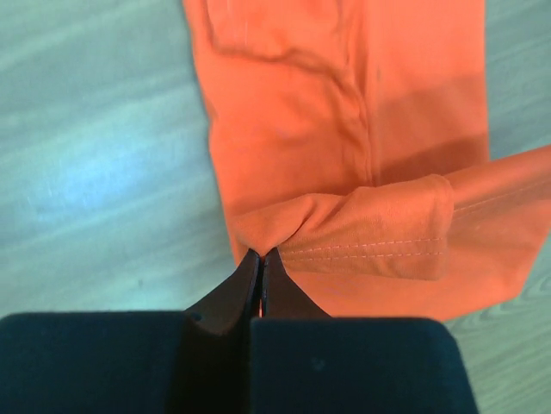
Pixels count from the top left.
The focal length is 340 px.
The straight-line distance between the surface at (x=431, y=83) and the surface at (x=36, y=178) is 26.5 centimeters.
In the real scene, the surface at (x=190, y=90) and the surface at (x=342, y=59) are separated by 9.7 centimeters, point to point.
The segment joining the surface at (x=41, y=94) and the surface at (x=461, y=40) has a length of 27.4 centimeters.
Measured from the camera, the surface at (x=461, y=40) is 23.3 centimeters away.
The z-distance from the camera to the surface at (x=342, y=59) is 21.2 centimeters.
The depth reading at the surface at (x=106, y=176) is 20.9 centimeters.
